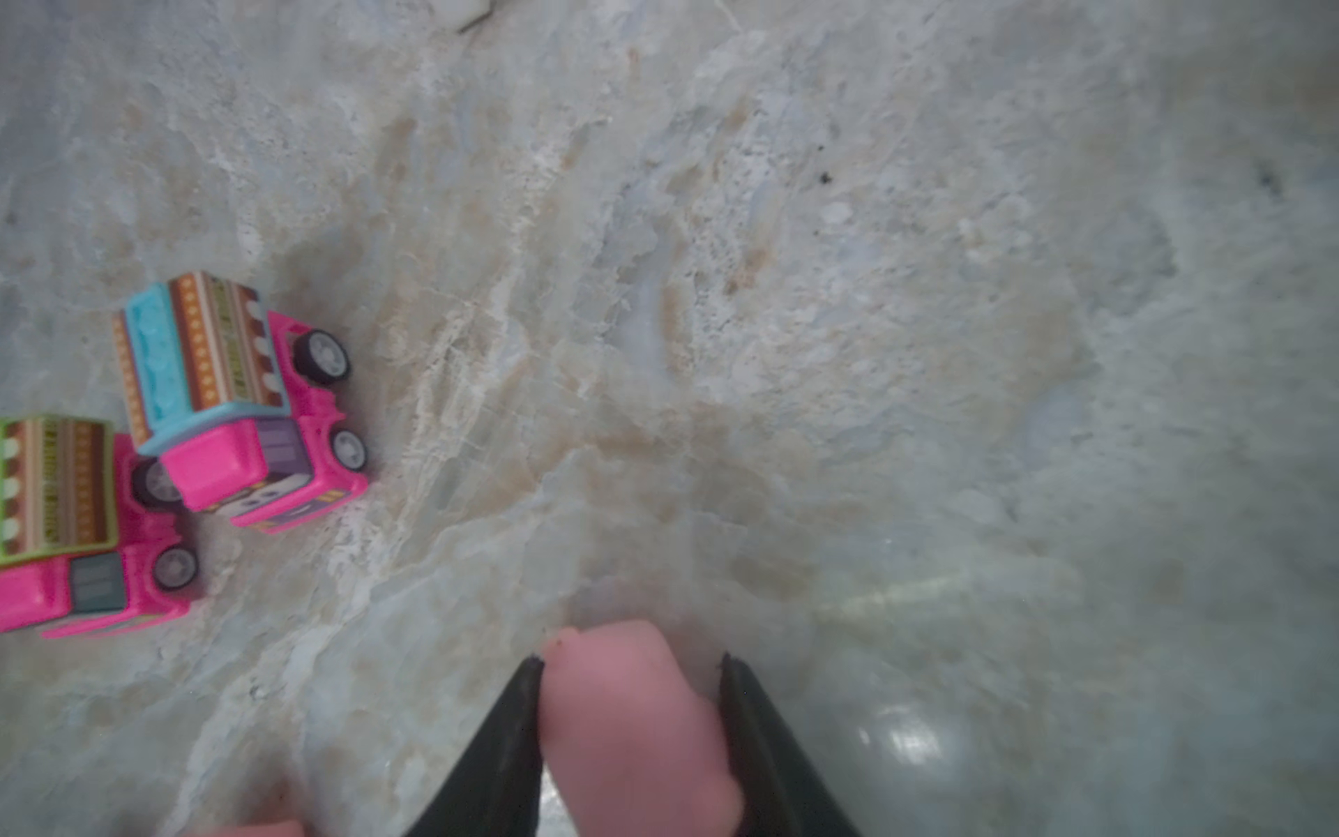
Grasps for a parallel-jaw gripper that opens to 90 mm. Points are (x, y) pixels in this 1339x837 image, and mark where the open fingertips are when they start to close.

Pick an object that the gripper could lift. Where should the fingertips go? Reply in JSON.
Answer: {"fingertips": [[255, 271], [315, 575]]}

